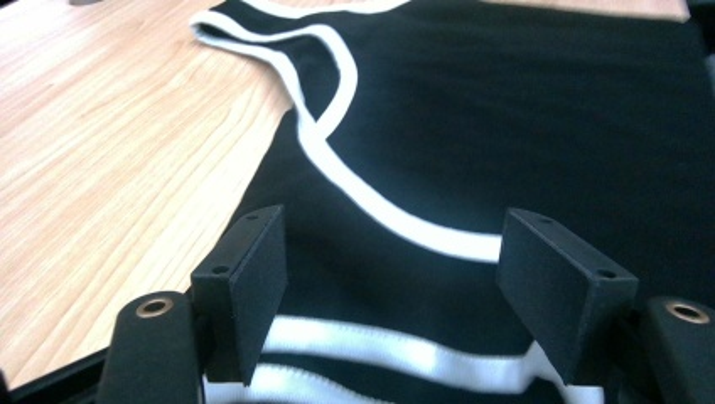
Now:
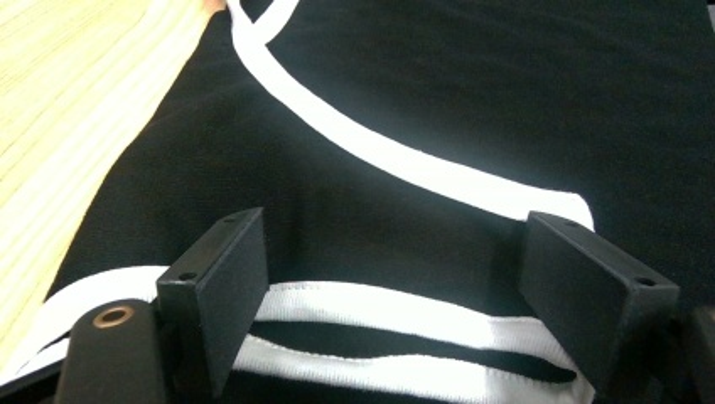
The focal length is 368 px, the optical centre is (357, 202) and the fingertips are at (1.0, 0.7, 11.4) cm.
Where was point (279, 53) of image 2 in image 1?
[336, 145]
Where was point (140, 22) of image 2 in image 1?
[226, 121]
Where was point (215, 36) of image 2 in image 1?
[285, 132]
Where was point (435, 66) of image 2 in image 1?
[469, 152]
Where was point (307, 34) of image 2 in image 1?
[359, 127]
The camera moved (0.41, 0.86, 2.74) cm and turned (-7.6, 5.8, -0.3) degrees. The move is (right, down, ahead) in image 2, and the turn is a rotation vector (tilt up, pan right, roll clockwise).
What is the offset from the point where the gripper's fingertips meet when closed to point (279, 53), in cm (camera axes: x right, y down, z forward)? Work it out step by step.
Match in image 1: (336, 145)
Lens distortion: small
With the camera's turn undone = (336, 145) rotated by (7.6, -5.8, 0.3) degrees = (297, 92)
Disparity in y = 92 - 53 = 39 px
Pixels from centre = 92 - 202 = -110 px
Depth = (focal length * move down - pixels from centre * move ahead) / disparity = (368 * 0.86 - (-110) * 2.74) / 39 = (316.48 - (-301.4)) / 39 = 617.88 / 39 = 15.8 cm
Right of the camera = (x - centre x) * depth / focal length = (279 - 357) * 15.8 / 368 = -3.3 cm
Down from the camera = (y - centre y) * depth / focal length = (53 - 202) * 15.8 / 368 = -6.4 cm
From the fingertips = (right, down, depth) - fingertips = (-3.3, -6.4, 15.8) - (1.0, 0.7, 11.4) = (-4.3, -7.1, 4.4) cm
Between the fingers? no
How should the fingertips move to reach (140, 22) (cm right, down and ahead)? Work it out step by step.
Match in image 1: (226, 121)
Lens distortion: small
With the camera's turn undone = (226, 121) rotated by (7.6, -5.8, 0.3) degrees = (176, 62)
Disparity in y = 62 - 22 = 40 px
Pixels from centre = 62 - 202 = -140 px
Depth = (focal length * move down - pixels from centre * move ahead) / disparity = (368 * 0.86 - (-140) * 2.74) / 40 = (316.48 - (-383.6)) / 40 = 700.08 / 40 = 17.5 cm
Right of the camera ~ -10.4 cm
Down from the camera ~ -8.7 cm
From the fingertips = (right, down, depth) - fingertips = (-10.4, -8.7, 17.5) - (1.0, 0.7, 11.4) = (-11.4, -9.4, 6.1) cm
Between the fingers? no
